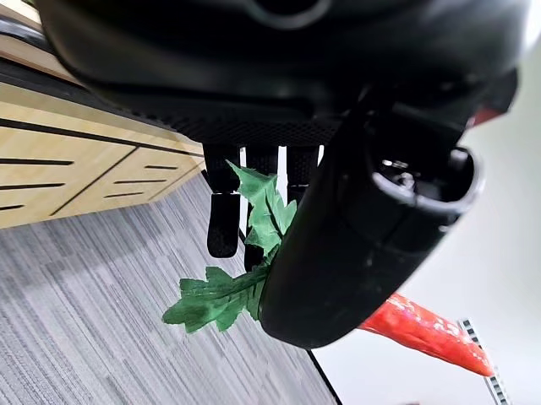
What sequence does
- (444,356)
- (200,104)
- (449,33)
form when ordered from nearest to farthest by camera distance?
(449,33) < (200,104) < (444,356)

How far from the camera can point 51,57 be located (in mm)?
274

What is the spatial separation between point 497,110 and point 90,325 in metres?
1.012

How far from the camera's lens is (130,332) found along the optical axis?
86.6 cm

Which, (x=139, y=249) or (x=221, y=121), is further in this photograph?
(x=139, y=249)

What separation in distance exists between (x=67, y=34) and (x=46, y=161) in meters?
0.606

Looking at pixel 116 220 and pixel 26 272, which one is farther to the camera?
pixel 116 220

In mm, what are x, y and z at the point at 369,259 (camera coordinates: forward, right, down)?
(60, 20, 11)

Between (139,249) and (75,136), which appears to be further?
(139,249)

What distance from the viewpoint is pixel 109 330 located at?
0.810 m

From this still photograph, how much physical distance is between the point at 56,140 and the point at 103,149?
12.5 cm

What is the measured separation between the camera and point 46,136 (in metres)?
0.426

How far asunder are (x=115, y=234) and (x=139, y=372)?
1.674 ft

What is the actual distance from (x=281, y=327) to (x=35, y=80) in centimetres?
40.1

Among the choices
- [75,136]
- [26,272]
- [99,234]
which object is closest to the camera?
[75,136]

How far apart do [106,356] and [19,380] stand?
213 millimetres

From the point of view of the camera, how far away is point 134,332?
879 mm

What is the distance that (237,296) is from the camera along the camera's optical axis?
117 millimetres

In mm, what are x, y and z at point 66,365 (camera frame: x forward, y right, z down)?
(666, -566, 398)

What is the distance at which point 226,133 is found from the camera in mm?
94

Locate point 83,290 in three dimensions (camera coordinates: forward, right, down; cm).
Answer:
(79.7, -62.0, 24.1)

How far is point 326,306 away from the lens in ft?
0.238

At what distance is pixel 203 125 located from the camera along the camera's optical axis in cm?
8.5
